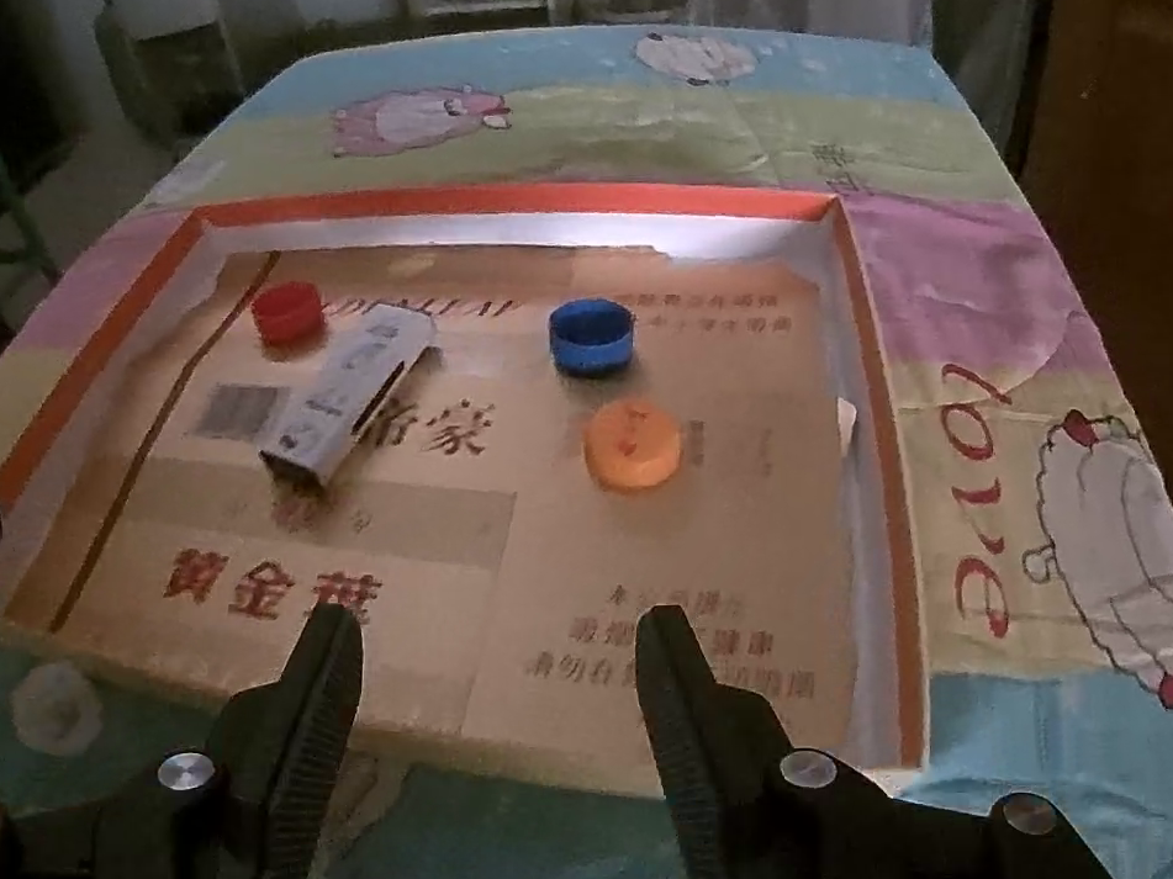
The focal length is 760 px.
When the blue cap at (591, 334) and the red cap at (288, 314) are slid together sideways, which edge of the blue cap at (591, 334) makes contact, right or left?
left

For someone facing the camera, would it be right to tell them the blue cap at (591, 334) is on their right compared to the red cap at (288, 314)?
no

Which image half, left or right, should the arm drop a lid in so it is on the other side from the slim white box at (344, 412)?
right

